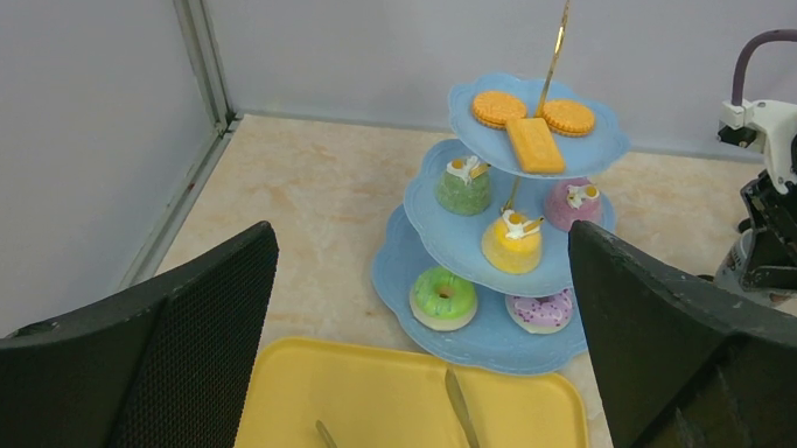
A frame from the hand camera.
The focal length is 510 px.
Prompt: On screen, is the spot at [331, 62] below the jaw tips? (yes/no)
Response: No

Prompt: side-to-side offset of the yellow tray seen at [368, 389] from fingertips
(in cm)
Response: 5.0 centimeters to the left

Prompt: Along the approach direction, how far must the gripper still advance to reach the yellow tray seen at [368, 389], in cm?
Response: 6.2 centimeters

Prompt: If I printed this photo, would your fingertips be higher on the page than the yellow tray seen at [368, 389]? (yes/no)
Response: Yes

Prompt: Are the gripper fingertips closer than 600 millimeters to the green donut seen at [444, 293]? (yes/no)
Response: Yes

